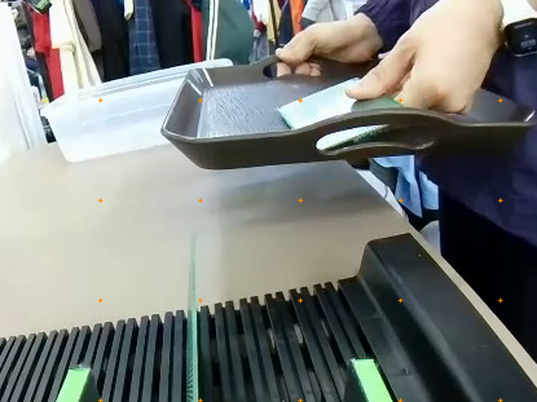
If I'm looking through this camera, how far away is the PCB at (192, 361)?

238 mm.

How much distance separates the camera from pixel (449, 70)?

336 mm.

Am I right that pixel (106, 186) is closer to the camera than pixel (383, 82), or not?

No.

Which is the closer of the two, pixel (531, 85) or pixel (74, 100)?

Pixel (531, 85).

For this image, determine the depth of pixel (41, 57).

1904 mm.

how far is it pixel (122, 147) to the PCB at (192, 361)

569 mm.

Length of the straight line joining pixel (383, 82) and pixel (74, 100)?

658 mm.

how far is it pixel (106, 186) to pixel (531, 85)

515 mm.

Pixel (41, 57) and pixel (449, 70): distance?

2036 mm.

